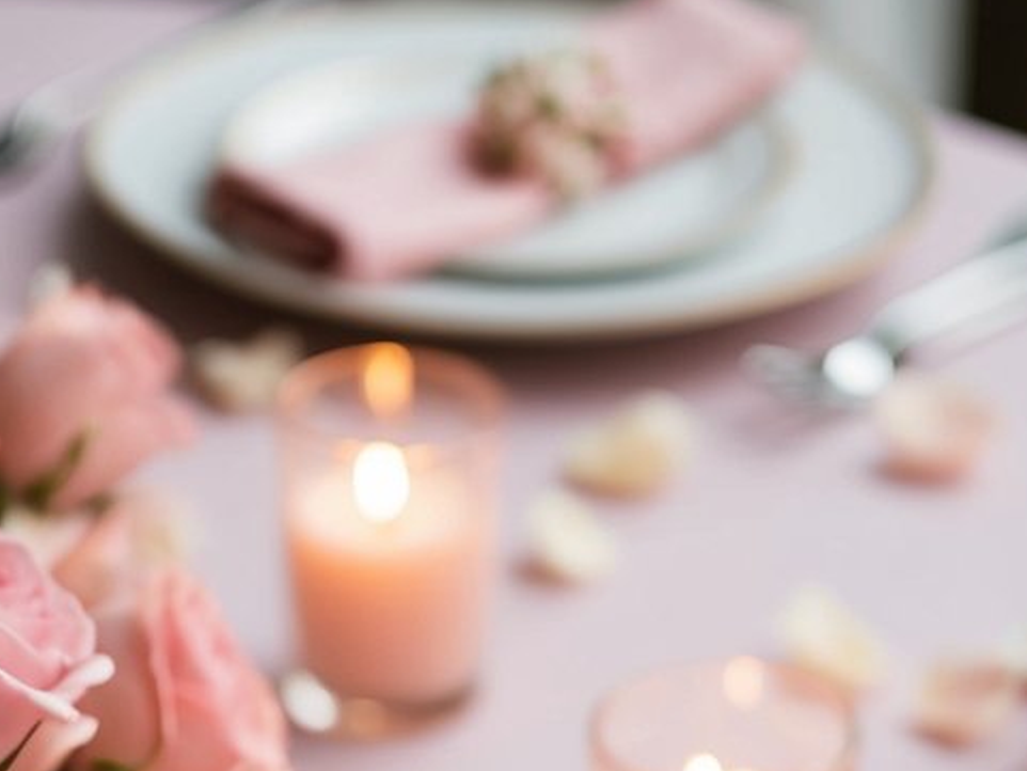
Operator: Estimate how far the silver fork at (938, 312) lies from the white dinner plate at (630, 302) in the physical scene. Give it in inches.
Robot: 3.4 inches
Operator: What's the depth to the white dinner plate at (630, 302) in inches?
Robot: 45.9 inches
Operator: Measure the white dinner plate at (630, 302) for me, longest side. Give it in inches.
Robot: 9.1 inches
